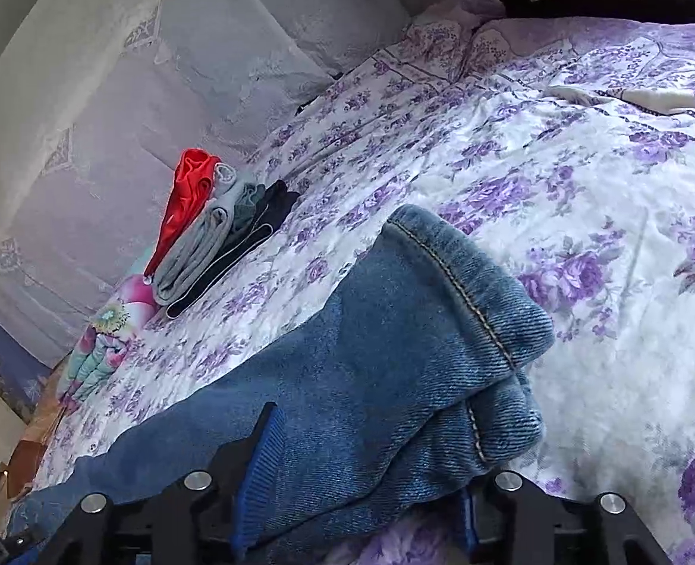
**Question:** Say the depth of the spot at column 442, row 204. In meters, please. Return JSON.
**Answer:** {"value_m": 0.232}

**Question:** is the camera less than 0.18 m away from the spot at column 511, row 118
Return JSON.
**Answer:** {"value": false}

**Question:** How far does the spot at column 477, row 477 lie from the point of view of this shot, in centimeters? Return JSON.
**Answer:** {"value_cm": 7.5}

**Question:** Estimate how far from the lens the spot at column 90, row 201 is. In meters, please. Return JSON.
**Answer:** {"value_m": 0.895}

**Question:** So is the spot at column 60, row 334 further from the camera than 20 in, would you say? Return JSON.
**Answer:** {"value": true}

